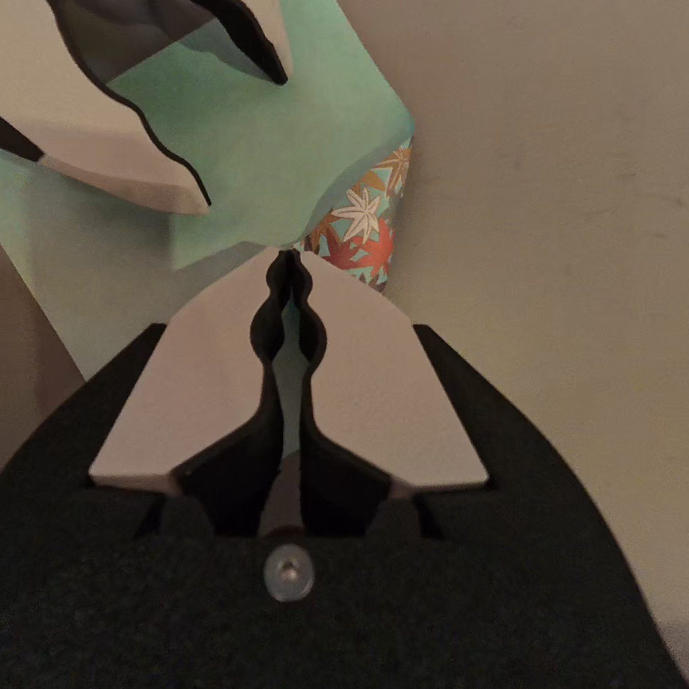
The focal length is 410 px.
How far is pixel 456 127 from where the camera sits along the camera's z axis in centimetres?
15.1

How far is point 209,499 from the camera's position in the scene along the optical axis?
0.226 feet

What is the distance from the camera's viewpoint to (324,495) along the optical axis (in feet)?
0.26

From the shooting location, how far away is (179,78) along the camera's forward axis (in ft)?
0.44

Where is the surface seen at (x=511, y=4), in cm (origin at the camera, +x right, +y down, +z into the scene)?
(6.2, -12.9, 14.7)

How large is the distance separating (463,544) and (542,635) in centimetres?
1.2

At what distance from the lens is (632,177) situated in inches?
6.41

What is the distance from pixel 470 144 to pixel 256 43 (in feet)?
0.28

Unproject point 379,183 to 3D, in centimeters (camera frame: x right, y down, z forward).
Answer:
(1.0, -5.4, 13.2)

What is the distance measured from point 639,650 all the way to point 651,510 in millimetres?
150

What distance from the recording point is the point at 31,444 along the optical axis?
0.210 ft

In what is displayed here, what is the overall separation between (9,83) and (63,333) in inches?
3.58

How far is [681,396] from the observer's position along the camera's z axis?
0.580ft

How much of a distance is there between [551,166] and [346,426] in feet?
0.46

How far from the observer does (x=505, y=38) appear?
14.9 cm

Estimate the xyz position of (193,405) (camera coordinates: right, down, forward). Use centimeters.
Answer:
(-2.8, 1.0, 7.4)

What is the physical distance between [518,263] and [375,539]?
0.428 ft

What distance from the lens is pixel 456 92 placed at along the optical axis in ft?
0.49
